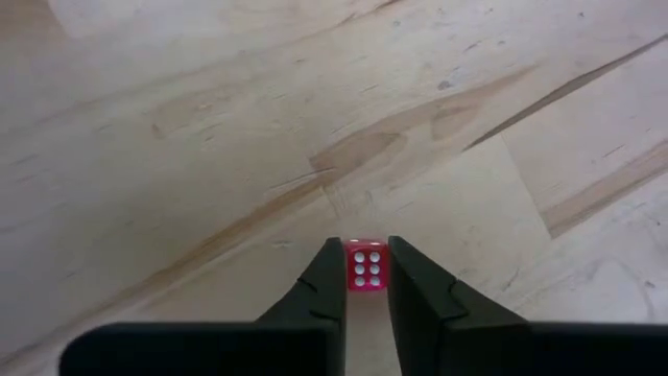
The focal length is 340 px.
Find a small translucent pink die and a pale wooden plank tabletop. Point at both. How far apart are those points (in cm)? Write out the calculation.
Small translucent pink die: pixel (365, 267), depth ~ 10.7 cm
Pale wooden plank tabletop: pixel (210, 137), depth ~ 10.6 cm
Gap across the image ~ 6.4 cm
Depth gap = 10.7 - 10.6 = 0.1 cm
Straight-line distance = sqrt(gap across the image**2 + depth gap**2) = sqrt(6.4**2 + 0.1**2) = 6.4 cm
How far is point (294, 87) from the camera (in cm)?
10.9
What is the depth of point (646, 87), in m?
0.123
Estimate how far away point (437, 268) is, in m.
0.081
